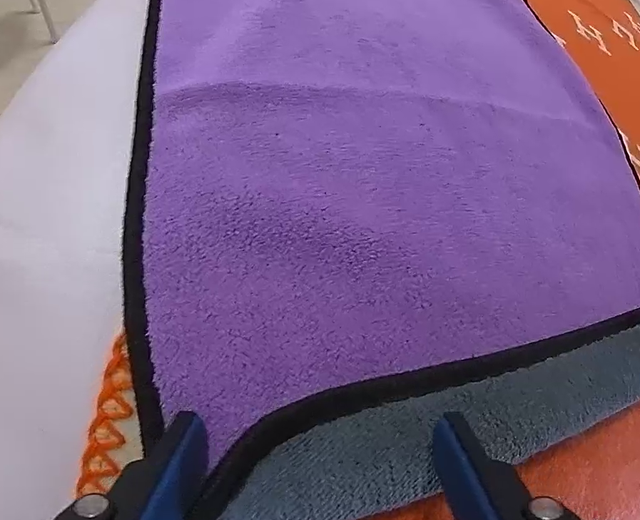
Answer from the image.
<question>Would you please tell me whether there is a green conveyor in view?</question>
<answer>No, there isn't.</answer>
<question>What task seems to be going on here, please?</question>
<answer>The gripper seems to be handling or folding a cloth on a table.</answer>
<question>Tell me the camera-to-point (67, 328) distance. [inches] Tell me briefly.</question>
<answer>4.7 inches.</answer>
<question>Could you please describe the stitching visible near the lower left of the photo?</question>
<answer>It is orange stitching in a looping, crisscross pattern along a pale edge.</answer>
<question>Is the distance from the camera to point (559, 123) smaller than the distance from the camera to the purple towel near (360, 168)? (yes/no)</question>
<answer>No</answer>
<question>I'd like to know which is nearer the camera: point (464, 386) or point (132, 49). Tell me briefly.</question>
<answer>Closer: point (464, 386)</answer>
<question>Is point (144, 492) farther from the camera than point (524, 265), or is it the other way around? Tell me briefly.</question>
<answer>Point (524, 265) is more distant.</answer>
